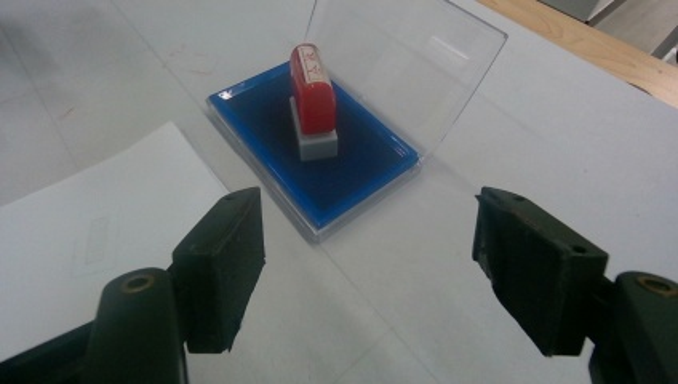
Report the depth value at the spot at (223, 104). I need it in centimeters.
about 24.4 centimeters
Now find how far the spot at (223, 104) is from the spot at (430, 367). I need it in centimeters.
about 20.8 centimeters
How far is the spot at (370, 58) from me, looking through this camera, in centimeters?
about 27.6 centimeters
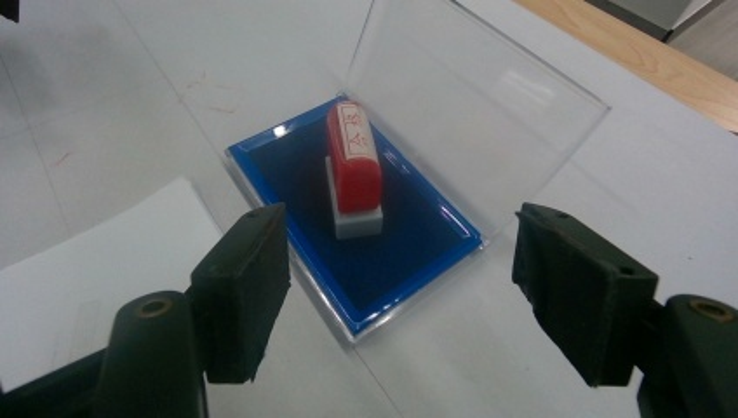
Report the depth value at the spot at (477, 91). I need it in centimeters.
about 22.0 centimeters
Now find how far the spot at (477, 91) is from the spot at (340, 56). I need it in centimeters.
about 12.7 centimeters
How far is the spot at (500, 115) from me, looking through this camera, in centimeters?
about 21.4 centimeters
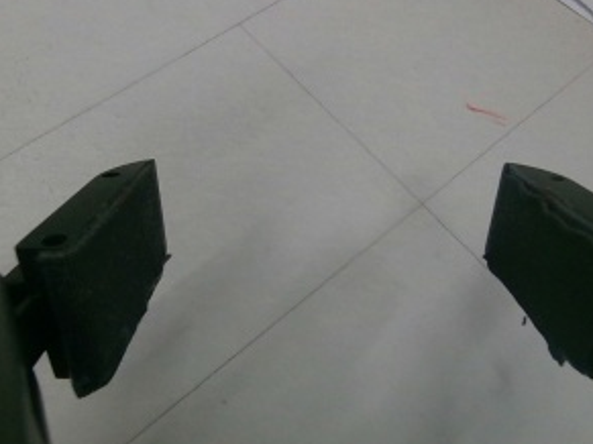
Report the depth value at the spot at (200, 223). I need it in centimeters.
about 12.9 centimeters
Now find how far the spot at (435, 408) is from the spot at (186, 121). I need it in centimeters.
about 11.1 centimeters
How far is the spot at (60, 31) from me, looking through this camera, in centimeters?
about 15.7 centimeters
